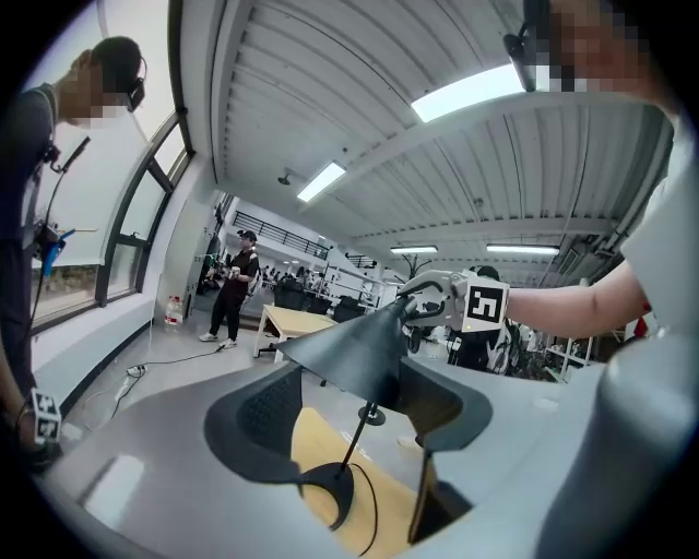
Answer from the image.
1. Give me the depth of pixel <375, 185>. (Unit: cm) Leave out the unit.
234.1
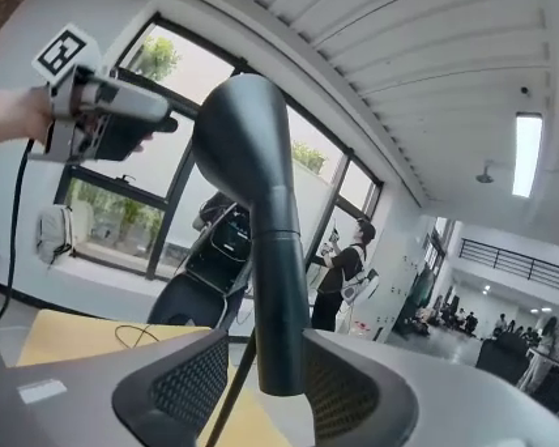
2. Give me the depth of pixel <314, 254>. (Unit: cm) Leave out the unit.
254.0
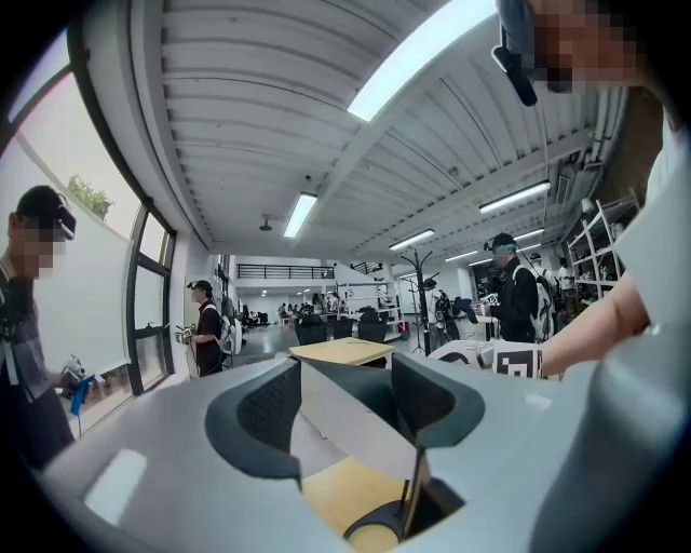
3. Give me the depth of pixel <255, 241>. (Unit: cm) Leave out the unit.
355.5
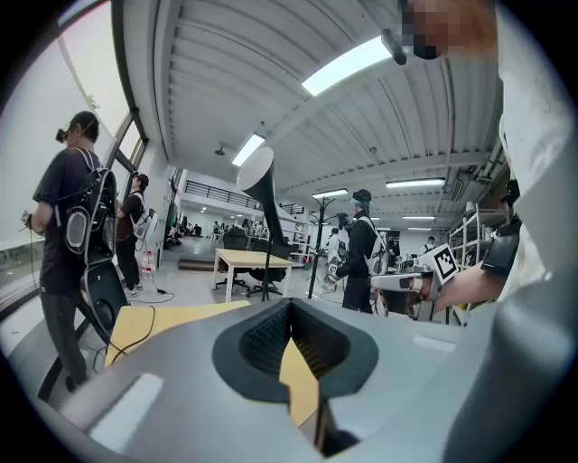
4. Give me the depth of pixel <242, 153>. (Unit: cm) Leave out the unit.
223.3
